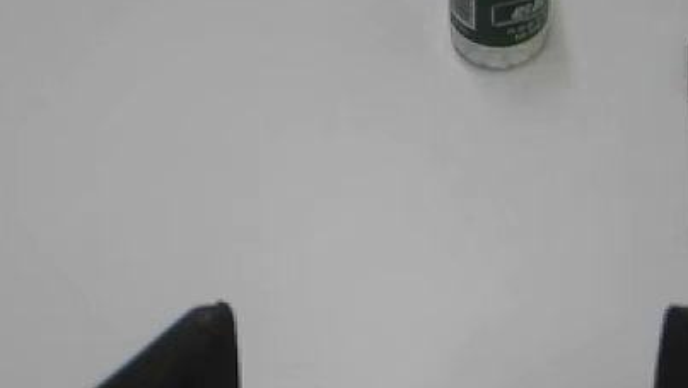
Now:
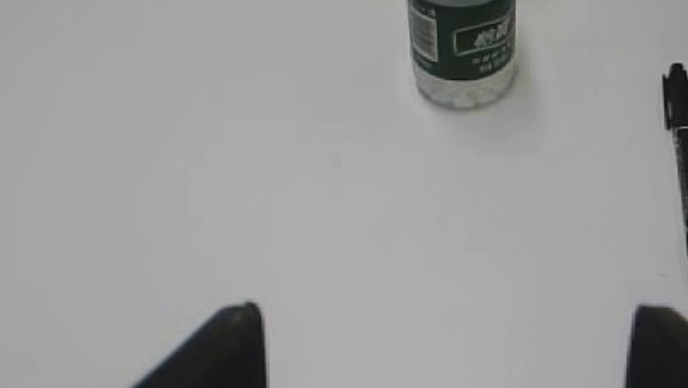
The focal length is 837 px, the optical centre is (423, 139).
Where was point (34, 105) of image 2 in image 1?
[93, 49]
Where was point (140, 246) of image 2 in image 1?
[199, 196]
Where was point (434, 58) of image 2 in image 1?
[471, 26]
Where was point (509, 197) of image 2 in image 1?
[537, 160]
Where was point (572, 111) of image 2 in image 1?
[601, 75]
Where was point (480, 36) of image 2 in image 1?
[517, 10]
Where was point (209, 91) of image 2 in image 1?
[256, 41]
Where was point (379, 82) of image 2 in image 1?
[417, 38]
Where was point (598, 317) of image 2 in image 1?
[613, 280]
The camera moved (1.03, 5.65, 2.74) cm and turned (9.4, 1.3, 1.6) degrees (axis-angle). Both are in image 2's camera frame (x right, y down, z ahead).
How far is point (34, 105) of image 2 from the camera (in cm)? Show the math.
Match in image 1: (93, 49)
Lens distortion: small
Corrected for the turn = (93, 49) rotated by (-9.4, -1.3, -1.6) degrees = (71, 196)
Disparity in y = 196 - 105 = 91 px
Pixels from centre = 196 - 139 = 57 px
Depth = (focal length * move down - pixels from centre * move ahead) / disparity = (837 * 5.65 - 57 * 2.74) / 91 = (4729.05 - 156.18) / 91 = 4572.87 / 91 = 50.3 cm
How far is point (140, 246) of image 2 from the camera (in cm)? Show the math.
Match in image 1: (199, 196)
Lens distortion: small
Corrected for the turn = (199, 196) rotated by (-9.4, -1.3, -1.6) degrees = (176, 344)
Disparity in y = 344 - 246 = 98 px
Pixels from centre = 344 - 139 = 205 px
Depth = (focal length * move down - pixels from centre * move ahead) / disparity = (837 * 5.65 - 205 * 2.74) / 98 = (4729.05 - 561.7) / 98 = 4167.35 / 98 = 42.5 cm
